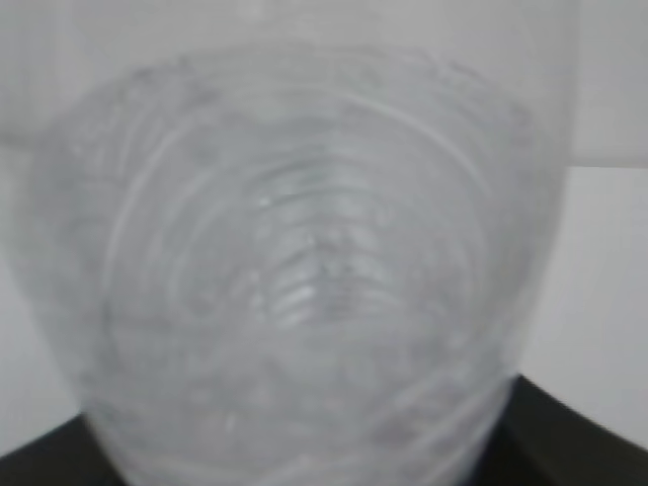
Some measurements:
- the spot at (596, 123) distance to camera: 40.6cm
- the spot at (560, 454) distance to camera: 6.8cm
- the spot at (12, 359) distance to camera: 29.2cm
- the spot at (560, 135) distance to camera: 41.4cm
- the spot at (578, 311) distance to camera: 31.2cm
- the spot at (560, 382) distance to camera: 27.5cm
